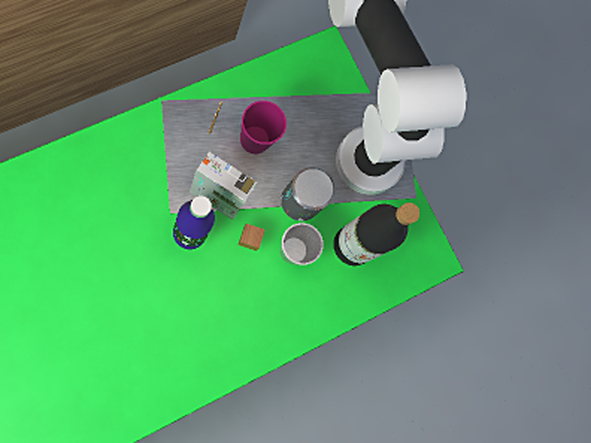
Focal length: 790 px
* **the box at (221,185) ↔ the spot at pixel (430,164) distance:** 1.10m
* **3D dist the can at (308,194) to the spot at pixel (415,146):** 0.20m
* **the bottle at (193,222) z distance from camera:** 1.22m
